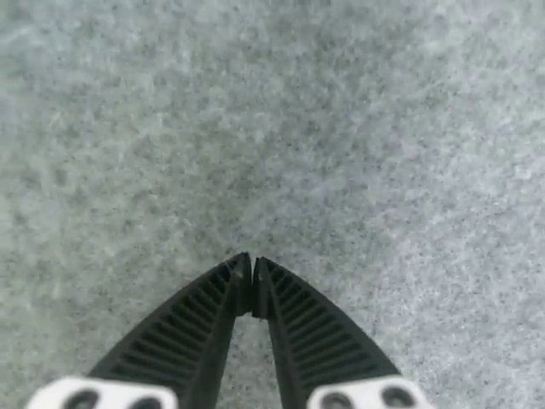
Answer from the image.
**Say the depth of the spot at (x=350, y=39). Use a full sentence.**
From the lens, the spot at (x=350, y=39) is about 13 cm away.

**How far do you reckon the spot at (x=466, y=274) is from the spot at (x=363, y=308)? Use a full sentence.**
Going straight from the spot at (x=466, y=274) to the spot at (x=363, y=308) covers 4 cm.

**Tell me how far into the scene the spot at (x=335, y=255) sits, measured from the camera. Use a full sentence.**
From the lens, the spot at (x=335, y=255) is about 14 cm away.

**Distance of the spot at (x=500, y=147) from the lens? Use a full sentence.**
The spot at (x=500, y=147) sits 14 cm from the camera.

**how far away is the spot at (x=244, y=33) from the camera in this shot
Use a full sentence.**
The range from the camera to the spot at (x=244, y=33) is 13 cm.

